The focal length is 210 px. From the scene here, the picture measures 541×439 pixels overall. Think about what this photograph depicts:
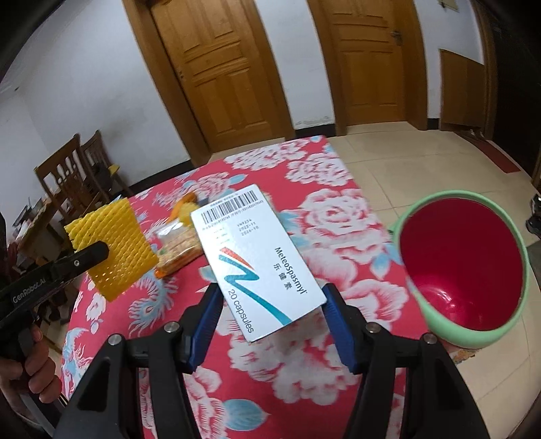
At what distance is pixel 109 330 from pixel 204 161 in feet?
6.347

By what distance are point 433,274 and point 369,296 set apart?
337 millimetres

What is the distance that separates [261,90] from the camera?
147.9cm

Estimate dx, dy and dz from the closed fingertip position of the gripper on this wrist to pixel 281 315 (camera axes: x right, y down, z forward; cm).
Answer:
(0.4, 0.5, -2.7)

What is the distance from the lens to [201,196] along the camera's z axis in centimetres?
37.0

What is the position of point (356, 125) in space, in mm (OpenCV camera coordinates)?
(839, -1075, 1702)

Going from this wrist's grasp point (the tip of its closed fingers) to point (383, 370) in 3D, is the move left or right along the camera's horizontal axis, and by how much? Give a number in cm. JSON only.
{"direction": "right", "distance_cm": 3.6}

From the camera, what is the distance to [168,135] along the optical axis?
62.12 inches

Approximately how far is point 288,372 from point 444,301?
1.381ft

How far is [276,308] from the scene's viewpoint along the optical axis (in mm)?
103

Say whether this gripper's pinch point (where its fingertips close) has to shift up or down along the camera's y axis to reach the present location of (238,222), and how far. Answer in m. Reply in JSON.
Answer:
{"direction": "up", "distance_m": 0.044}

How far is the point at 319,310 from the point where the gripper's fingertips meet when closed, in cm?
6.8

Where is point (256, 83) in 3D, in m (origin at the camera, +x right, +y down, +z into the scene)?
(-0.128, -1.299, 1.432)

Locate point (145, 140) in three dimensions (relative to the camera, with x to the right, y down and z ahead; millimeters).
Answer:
(-1210, -913, 1583)

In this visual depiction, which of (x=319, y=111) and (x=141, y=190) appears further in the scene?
(x=141, y=190)

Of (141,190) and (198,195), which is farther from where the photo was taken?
(141,190)

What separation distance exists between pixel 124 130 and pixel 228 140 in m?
1.090

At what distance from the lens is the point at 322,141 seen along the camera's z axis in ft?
1.293

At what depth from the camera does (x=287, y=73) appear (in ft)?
3.988

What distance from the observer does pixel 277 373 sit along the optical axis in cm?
14.4

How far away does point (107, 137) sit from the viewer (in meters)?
1.461

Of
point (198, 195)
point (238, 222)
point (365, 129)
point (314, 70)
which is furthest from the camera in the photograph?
point (365, 129)

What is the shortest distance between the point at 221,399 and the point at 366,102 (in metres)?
2.173

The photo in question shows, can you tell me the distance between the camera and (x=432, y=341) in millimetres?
57

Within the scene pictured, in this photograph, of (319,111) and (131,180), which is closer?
(319,111)

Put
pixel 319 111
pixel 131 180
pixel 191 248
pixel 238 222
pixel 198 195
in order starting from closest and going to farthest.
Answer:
1. pixel 238 222
2. pixel 191 248
3. pixel 198 195
4. pixel 319 111
5. pixel 131 180

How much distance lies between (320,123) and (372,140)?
462mm
